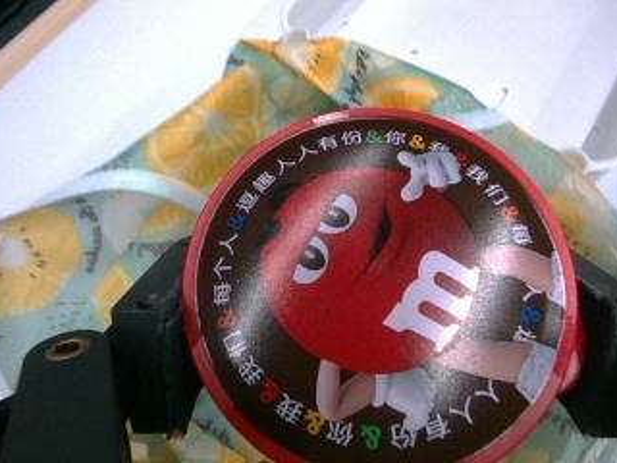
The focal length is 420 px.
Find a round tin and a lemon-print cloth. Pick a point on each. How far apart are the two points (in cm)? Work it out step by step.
Round tin: at (380, 274), depth ≈ 7.1 cm
Lemon-print cloth: at (76, 245), depth ≈ 16.5 cm
Offset in the image plane ≈ 10.9 cm
Depth offset = 16.5 − 7.1 = 9.4 cm
Distance = √(offset in the image plane² + depth offset²) = √(10.9² + 9.4²) = 14.4 cm
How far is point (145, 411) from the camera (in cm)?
7.0
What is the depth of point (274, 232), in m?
0.074
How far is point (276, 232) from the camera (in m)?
0.074
